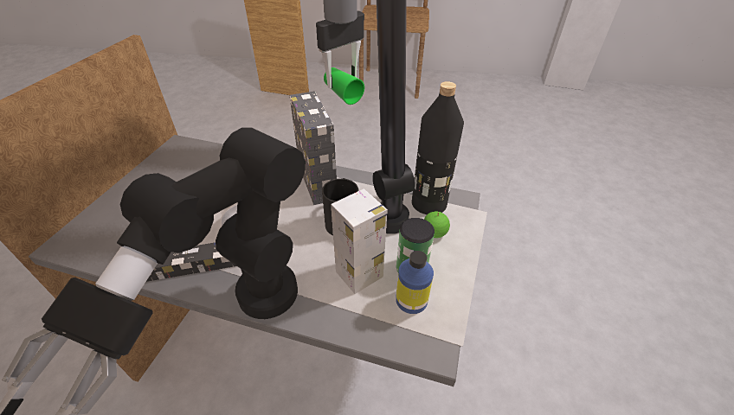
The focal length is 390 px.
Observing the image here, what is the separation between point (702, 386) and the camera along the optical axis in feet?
4.14

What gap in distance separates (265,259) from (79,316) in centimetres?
24.8

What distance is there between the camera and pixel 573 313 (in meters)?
1.45

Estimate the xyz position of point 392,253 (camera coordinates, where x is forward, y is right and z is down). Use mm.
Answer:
(850, 56, 101)

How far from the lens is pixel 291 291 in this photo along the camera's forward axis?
0.73 m

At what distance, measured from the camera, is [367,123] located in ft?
7.92

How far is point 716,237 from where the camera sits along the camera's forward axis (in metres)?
1.74

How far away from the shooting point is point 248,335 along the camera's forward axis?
4.507 ft

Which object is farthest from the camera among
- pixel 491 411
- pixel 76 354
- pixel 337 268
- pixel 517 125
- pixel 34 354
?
pixel 517 125

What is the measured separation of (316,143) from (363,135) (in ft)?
4.93

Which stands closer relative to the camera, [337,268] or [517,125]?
[337,268]

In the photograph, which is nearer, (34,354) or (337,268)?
(34,354)

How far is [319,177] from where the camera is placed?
0.91 meters

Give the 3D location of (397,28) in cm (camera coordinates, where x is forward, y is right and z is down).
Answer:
(63.6, 5.0, -29.3)

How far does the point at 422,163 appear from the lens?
0.85 metres

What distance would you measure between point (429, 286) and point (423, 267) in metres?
0.05

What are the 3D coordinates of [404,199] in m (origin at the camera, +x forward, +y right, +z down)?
(0.980, 0.095, -0.021)

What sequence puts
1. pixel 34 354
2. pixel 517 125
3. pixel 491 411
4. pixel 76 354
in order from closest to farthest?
pixel 34 354
pixel 491 411
pixel 76 354
pixel 517 125

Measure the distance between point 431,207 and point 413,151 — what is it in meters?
1.32

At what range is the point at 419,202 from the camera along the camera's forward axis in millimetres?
928

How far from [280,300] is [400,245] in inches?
9.74

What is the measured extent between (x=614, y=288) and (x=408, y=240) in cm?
123.8

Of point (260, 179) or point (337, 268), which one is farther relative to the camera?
point (337, 268)
